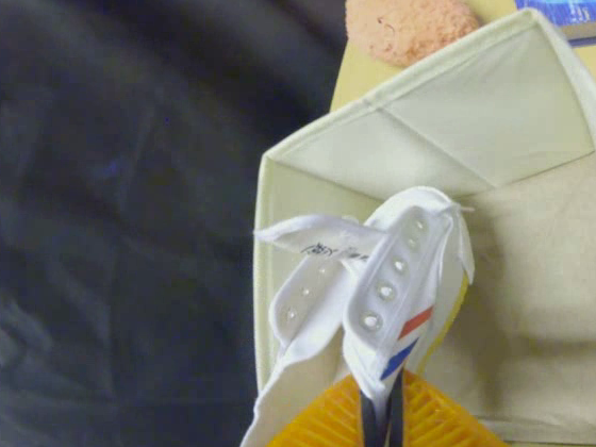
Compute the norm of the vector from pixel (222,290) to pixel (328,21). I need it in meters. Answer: 0.71 metres
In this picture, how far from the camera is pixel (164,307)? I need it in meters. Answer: 0.55 metres
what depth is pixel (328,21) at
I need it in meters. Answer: 0.70 metres
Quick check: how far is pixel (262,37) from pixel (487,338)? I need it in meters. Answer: 0.72 metres
